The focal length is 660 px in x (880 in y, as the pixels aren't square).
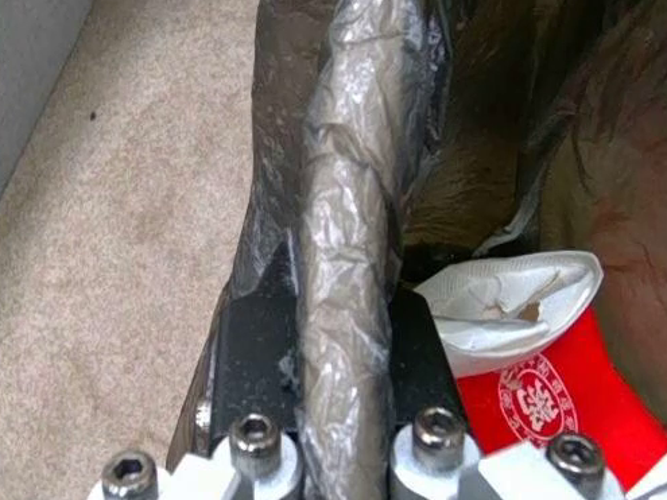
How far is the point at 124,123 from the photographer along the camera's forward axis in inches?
33.82

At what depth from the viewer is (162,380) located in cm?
66.1

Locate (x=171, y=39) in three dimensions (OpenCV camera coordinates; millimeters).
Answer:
(-242, -236, 959)

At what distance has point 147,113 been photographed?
0.869m

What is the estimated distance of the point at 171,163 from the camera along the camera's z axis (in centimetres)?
81.9

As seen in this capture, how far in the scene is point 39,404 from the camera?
642mm

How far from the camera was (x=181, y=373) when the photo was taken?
66.4 centimetres

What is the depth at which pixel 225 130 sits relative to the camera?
85.2cm

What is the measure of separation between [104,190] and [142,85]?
6.28 inches

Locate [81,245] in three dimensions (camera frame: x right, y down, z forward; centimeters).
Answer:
(-29.5, -0.4, 74.7)

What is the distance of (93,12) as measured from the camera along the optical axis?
990 mm

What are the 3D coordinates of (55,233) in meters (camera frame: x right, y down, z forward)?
(-0.331, -0.015, 0.756)

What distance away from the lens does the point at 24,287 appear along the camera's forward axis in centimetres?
71.4
